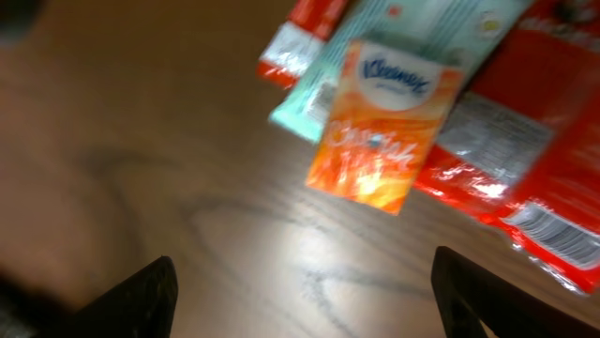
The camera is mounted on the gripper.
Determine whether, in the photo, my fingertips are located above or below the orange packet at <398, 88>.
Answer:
In the photo, the fingertips are below the orange packet at <398, 88>.
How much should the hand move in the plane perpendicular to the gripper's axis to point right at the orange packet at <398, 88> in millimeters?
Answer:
Move the gripper 44 millimetres to the right and 48 millimetres up.
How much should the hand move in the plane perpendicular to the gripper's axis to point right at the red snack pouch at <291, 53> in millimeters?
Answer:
Move the gripper 4 millimetres to the left and 58 millimetres up.
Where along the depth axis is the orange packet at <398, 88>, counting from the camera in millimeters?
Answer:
131 millimetres or so.
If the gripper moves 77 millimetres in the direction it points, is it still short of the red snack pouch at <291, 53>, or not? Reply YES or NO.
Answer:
YES
